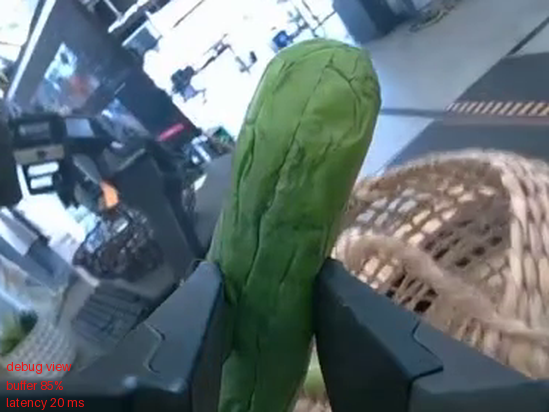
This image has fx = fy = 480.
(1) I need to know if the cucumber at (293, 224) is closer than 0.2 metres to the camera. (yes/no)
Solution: Yes.
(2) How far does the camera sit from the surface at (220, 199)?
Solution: 1.019 metres.
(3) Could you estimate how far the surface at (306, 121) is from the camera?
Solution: 0.097 metres.
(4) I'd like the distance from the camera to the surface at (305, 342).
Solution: 0.110 metres.
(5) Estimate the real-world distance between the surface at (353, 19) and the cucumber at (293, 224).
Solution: 5.019 metres.
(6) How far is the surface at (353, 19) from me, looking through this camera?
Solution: 4.713 metres.
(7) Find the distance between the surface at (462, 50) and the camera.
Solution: 3.333 metres.
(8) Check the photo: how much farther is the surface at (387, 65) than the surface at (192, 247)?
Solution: 3.513 metres.
